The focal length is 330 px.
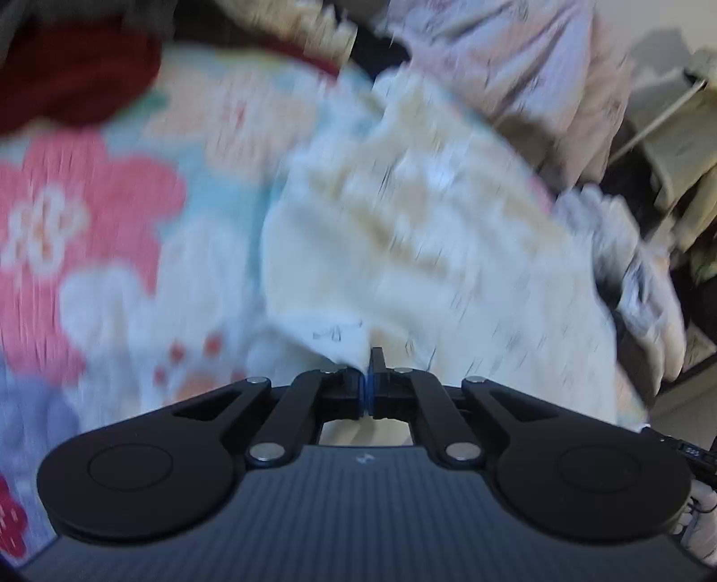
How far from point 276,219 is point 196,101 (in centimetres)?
13.4

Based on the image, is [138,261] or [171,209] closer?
[138,261]

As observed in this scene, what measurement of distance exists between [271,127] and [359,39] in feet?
1.159

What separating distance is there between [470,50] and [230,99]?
753mm

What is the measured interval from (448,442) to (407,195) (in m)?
0.263

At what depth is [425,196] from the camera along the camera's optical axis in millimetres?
318

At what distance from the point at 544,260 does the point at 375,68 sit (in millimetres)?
413

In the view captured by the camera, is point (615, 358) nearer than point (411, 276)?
No

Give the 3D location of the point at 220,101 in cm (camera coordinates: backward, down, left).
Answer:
(-23.8, -15.0, 12.1)

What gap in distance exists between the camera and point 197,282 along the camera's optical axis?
163 mm

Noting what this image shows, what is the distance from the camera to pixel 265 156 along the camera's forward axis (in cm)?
23.8

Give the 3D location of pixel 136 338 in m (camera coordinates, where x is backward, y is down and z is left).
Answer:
(-0.131, 0.029, 0.108)

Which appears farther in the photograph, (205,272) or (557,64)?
(557,64)

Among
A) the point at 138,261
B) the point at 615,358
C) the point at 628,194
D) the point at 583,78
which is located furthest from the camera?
the point at 628,194

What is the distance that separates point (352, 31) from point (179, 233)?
438 millimetres

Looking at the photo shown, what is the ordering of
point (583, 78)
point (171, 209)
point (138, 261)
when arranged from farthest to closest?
point (583, 78)
point (171, 209)
point (138, 261)

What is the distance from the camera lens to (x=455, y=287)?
10.96 inches

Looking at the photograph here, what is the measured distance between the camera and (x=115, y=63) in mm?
154

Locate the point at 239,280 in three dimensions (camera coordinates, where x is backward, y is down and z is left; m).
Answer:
(-0.178, 0.001, 0.069)

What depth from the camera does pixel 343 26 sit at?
40.1cm

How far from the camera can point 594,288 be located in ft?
2.009

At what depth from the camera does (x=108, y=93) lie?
153mm

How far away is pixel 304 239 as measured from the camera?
21.1 cm
